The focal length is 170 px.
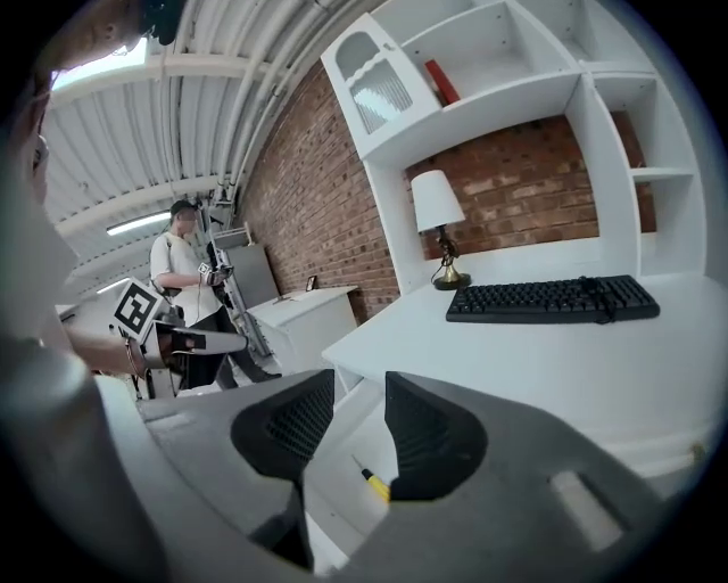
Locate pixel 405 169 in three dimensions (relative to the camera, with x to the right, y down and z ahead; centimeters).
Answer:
(21.0, -56.9, 70.2)

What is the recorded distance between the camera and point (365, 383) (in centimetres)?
41.1

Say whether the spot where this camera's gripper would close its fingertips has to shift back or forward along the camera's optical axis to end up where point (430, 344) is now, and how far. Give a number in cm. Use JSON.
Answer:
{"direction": "forward", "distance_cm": 18.5}

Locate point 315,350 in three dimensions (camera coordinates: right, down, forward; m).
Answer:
(-0.264, 0.353, 0.955)

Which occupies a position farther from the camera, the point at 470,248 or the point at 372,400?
the point at 470,248

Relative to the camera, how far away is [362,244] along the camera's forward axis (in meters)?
1.06

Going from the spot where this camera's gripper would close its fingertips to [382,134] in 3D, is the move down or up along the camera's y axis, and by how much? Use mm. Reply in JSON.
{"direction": "up", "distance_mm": 529}

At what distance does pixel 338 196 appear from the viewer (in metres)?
1.04

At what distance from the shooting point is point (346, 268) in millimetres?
1234

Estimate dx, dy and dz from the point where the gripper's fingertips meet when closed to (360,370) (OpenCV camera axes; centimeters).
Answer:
(0.5, 9.0, 18.0)

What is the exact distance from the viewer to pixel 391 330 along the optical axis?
0.39m

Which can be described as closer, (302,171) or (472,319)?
(472,319)

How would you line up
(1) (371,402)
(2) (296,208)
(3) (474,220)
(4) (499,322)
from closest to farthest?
(4) (499,322)
(1) (371,402)
(3) (474,220)
(2) (296,208)

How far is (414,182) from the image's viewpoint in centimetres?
48.9

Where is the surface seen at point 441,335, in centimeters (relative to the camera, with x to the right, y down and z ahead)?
(15.5, 8.8, 30.6)

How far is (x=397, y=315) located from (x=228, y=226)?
14.165 feet

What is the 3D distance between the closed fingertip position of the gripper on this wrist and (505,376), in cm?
20.6

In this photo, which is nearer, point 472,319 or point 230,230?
point 472,319

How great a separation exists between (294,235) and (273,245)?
631 millimetres

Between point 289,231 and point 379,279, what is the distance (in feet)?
3.72

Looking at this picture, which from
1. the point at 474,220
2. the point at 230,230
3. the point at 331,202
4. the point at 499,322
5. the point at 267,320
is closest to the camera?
the point at 499,322

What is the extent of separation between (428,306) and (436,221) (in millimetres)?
253

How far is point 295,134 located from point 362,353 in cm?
169.7

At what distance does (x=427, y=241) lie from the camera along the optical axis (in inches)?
30.49

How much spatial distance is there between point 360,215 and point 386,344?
0.86m

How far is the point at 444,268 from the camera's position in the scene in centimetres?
66.7

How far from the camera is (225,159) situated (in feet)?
4.49
